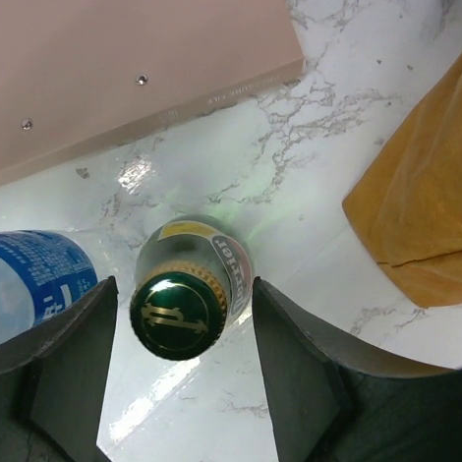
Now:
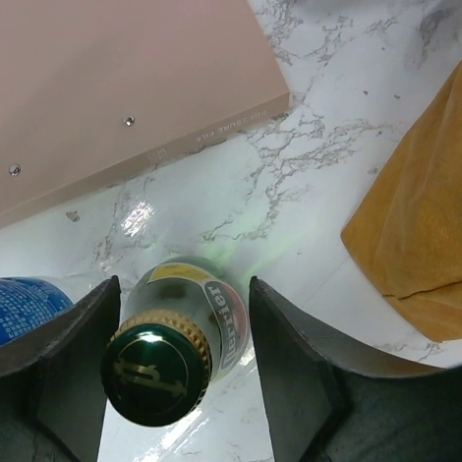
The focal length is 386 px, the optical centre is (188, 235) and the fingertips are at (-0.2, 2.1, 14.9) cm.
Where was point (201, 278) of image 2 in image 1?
[209, 233]
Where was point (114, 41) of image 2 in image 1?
out of view
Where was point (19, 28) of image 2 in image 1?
out of view
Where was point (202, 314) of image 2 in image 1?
[215, 263]
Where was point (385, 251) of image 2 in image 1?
[384, 221]
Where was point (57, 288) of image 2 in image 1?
[73, 242]
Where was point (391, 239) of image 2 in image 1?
[391, 210]
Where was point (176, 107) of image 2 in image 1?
[189, 68]
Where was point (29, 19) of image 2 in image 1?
out of view
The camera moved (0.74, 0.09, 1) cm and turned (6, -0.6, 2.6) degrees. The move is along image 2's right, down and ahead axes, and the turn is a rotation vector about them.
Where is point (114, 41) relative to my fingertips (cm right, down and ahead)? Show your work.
In image 1: out of view, so can't triangulate
Estimated depth ≈ 27.8 cm
Right of the camera = (x - centre x) · depth / focal length = (114 - 188) · 27.8 / 386 = -5.3 cm
Down from the camera = (y - centre y) · depth / focal length = (41 - 235) · 27.8 / 386 = -14.0 cm
Offset = (right, down, depth) - fingertips = (-5.3, -14.0, 27.8) - (-0.2, 2.1, 14.9) = (-5.1, -16.1, 12.9) cm
Between the fingers? no
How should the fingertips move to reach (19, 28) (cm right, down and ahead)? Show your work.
In image 1: out of view, so can't triangulate
Estimated depth ≈ 29.0 cm
Right of the camera ≈ -12.9 cm
Down from the camera ≈ -15.9 cm
Offset = (right, down, depth) - fingertips = (-12.9, -15.9, 29.0) - (-0.2, 2.1, 14.9) = (-12.7, -18.0, 14.1) cm
Between the fingers? no
